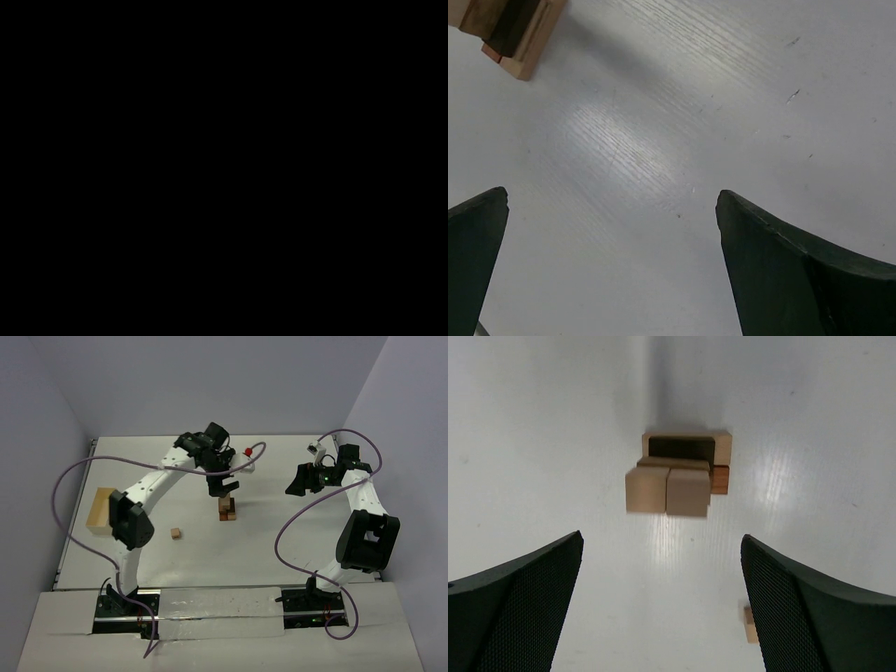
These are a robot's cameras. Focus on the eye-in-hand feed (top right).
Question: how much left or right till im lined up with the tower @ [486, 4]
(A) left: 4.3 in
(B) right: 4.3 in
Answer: (A) left: 4.3 in

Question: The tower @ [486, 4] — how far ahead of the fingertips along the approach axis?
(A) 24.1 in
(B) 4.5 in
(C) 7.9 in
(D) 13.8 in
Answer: (C) 7.9 in

